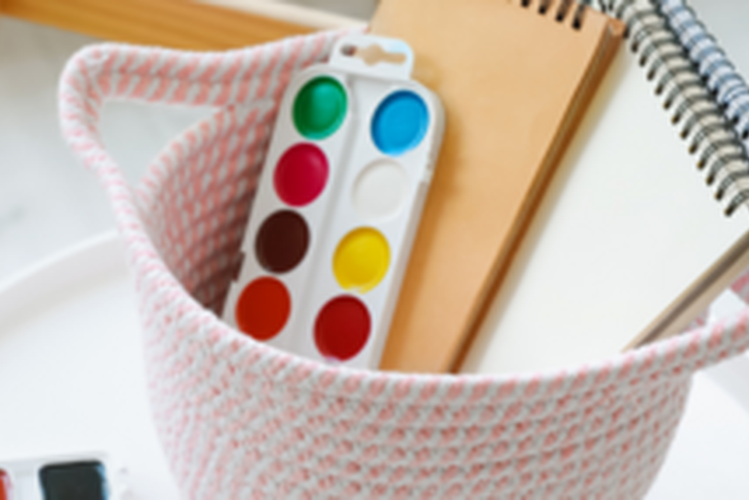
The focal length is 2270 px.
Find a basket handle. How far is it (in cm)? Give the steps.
Position in the image: (169, 89)
Opposite edges: (61, 127), (358, 29)
Span in the image = √((358 - 61)² + (127 - 29)²) = 313 px
Physical span ≈ 13.1 cm
Depth = focal length · physical span / span in the image = 2270 · 13.1 / 313 = 95.0 cm
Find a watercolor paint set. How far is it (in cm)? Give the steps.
Position in the image: (337, 204)
Opposite edges: (299, 354), (383, 40)
Span in the image = √((383 - 299)² + (354 - 40)²) = 325 px
Physical span ≈ 13.9 cm
Depth = focal length · physical span / span in the image = 2270 · 13.9 / 325 = 97.1 cm
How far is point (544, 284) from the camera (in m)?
0.938
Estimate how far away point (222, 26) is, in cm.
114.3
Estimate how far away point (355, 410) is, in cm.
84.5
